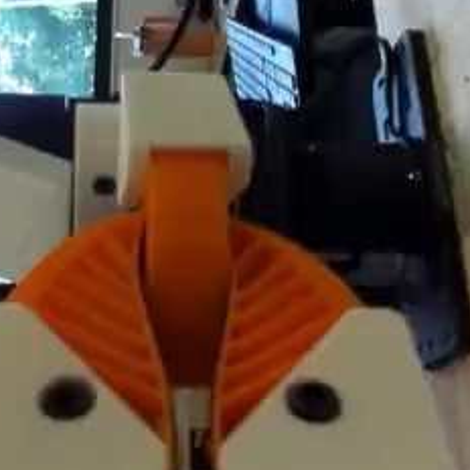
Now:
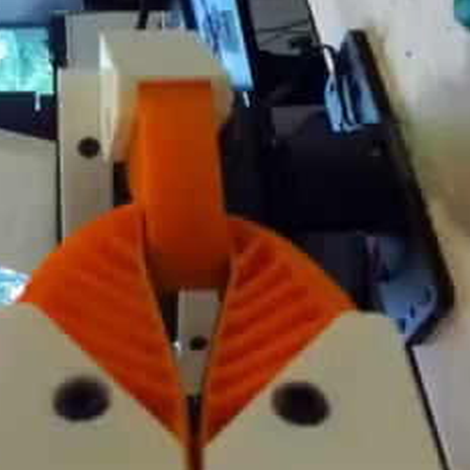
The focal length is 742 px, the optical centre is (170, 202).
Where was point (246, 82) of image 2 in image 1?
[292, 28]
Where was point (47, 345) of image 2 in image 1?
on the gripper
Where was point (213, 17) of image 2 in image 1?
out of view
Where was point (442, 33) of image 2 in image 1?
out of view
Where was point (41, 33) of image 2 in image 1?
out of view
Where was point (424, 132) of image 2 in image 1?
out of view
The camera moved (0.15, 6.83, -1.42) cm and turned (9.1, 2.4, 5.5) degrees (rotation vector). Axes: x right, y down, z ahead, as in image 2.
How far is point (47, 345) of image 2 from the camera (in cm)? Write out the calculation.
In image 1: it moves with the camera, so can't triangulate
Estimated depth ~ 12.1 cm
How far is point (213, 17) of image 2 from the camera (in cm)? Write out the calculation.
In image 1: out of view, so can't triangulate
Estimated depth ~ 91.5 cm
